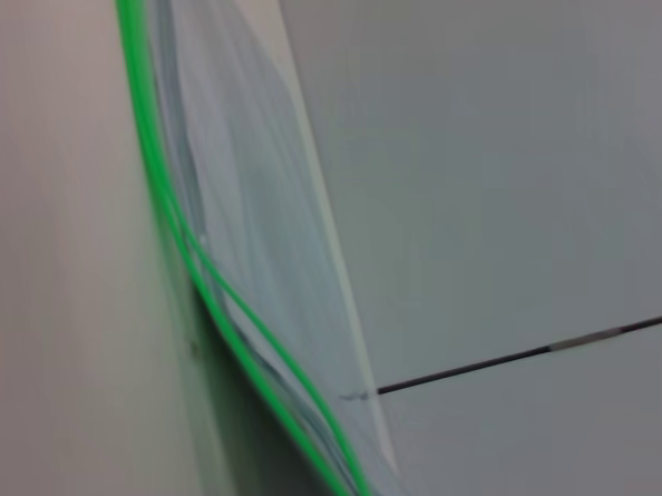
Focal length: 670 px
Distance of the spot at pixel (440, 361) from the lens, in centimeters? Estimated at 43.9 cm.
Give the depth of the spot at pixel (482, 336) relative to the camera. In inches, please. Its depth is about 17.2 in.
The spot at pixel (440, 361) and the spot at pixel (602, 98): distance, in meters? The distance is about 0.212 m.
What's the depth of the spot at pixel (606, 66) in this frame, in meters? Somewhere near 0.468 m.
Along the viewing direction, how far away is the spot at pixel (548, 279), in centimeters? I'd estimate 43.6 cm.
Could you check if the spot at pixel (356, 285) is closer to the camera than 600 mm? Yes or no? Yes.
